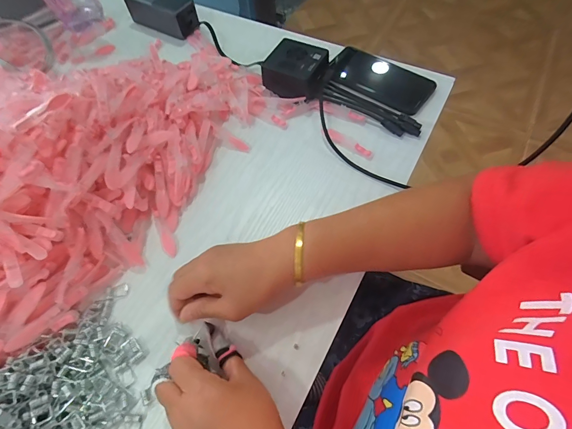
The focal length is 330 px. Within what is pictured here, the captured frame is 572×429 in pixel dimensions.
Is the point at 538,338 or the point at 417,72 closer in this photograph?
the point at 538,338

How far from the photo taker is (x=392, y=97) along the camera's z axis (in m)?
0.48

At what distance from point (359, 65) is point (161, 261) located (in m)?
0.39

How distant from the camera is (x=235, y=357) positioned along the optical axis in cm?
29.7

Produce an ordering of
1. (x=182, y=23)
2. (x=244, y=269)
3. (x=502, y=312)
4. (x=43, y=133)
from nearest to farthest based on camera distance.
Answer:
(x=502, y=312) → (x=244, y=269) → (x=43, y=133) → (x=182, y=23)

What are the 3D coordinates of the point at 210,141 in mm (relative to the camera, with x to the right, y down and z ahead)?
(-104, -101, 459)

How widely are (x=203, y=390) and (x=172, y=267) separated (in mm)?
157

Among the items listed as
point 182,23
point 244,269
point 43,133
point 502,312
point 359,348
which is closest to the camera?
point 502,312

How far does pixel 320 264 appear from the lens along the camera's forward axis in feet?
0.98

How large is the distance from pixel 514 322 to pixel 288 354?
0.19 metres

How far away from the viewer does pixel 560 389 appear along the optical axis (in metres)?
0.19

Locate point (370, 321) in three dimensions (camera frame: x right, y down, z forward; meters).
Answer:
(0.120, 0.152, 0.471)

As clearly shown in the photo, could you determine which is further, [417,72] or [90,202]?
[417,72]

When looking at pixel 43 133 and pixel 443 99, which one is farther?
pixel 443 99

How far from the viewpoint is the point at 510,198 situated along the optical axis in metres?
0.25

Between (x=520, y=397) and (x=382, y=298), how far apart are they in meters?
0.29

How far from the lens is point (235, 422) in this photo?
0.24m

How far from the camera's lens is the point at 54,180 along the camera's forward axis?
340 millimetres

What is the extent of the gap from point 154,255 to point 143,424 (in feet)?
0.55

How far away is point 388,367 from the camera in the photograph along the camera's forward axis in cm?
35.4

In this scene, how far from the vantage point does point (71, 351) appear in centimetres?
31.8

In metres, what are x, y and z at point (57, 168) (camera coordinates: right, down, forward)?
(-0.250, -0.050, 0.361)

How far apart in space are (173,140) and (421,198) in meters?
0.30
